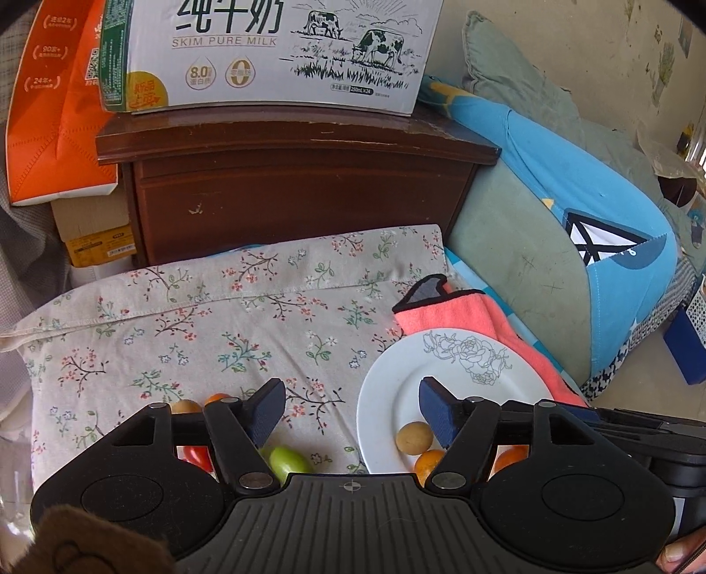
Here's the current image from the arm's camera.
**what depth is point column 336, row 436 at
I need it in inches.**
9.8 inches.

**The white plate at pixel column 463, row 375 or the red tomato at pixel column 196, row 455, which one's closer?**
The red tomato.

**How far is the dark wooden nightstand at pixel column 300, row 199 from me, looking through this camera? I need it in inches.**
14.0 inches.

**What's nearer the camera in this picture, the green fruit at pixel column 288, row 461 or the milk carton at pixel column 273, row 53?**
The green fruit.

